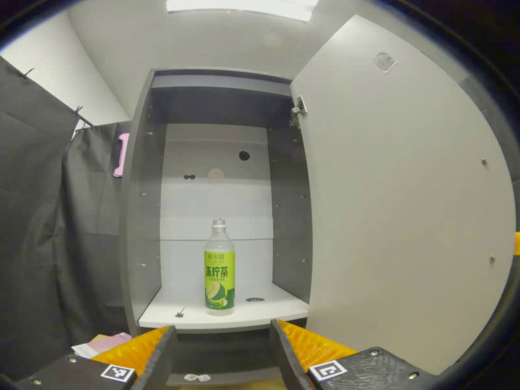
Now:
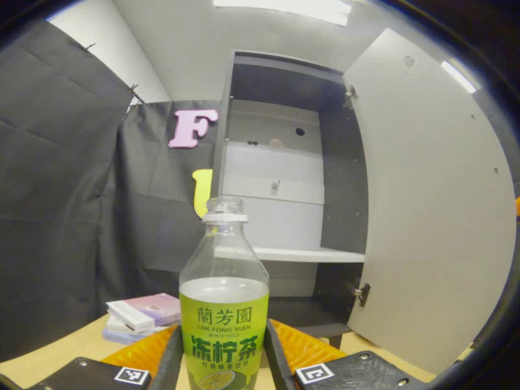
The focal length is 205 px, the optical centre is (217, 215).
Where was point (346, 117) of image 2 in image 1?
[293, 139]
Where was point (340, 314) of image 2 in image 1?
hidden
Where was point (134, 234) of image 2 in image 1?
[89, 272]
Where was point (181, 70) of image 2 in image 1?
[133, 83]
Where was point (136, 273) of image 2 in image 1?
[98, 309]
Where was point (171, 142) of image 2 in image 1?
[116, 171]
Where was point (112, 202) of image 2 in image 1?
[64, 240]
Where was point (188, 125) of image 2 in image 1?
hidden
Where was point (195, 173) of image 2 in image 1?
hidden
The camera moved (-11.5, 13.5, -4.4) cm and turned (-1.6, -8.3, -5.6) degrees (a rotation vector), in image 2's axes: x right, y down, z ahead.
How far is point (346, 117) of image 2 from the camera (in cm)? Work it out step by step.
In image 1: (293, 139)
Lens distortion: too large to triangulate
Estimated depth ≈ 48.5 cm
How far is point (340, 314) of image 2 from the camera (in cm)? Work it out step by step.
In image 1: hidden, so can't triangulate
Estimated depth ≈ 41.5 cm
